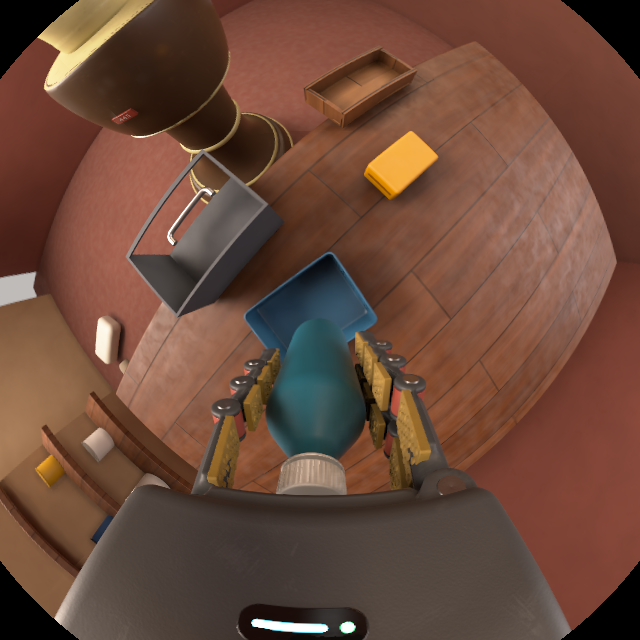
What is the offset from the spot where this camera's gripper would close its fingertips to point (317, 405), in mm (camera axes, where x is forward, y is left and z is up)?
(-54, -1, -6)

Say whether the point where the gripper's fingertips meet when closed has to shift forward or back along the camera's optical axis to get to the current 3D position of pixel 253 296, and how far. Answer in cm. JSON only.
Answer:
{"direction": "forward", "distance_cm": 26.0}

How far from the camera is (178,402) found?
483 millimetres

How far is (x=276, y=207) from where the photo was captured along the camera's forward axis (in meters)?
0.389

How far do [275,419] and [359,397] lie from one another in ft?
0.154

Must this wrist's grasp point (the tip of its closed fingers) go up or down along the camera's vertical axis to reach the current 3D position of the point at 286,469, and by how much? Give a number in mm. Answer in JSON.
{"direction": "down", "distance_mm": 24}

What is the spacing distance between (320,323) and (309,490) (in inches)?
6.82

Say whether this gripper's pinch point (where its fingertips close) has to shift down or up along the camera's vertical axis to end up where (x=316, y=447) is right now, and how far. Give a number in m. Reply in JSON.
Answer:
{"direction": "down", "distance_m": 0.020}

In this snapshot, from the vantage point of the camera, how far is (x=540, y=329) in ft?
1.410

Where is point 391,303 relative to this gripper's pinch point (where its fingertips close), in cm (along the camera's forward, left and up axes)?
(25.9, -13.2, 6.5)

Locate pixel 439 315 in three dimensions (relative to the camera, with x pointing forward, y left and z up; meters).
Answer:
(0.427, -0.231, 0.009)

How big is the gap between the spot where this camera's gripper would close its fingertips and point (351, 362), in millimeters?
27

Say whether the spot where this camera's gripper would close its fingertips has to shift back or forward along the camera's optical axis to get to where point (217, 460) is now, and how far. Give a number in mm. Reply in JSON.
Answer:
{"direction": "back", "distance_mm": 96}

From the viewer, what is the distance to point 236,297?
426 millimetres

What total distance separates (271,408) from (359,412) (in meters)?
0.047

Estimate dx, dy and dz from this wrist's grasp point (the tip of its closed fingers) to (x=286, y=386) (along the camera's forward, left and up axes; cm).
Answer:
(-4.2, 1.6, 0.0)

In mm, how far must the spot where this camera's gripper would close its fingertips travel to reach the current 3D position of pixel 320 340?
26

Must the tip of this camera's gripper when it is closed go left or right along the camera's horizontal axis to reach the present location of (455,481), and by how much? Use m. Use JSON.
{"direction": "right", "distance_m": 0.035}

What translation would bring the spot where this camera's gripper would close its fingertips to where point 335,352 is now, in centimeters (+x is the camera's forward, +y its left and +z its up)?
(0.0, -1.3, 1.3)

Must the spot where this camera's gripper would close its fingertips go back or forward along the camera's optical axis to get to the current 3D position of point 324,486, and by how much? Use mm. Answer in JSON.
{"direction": "back", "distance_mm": 94}
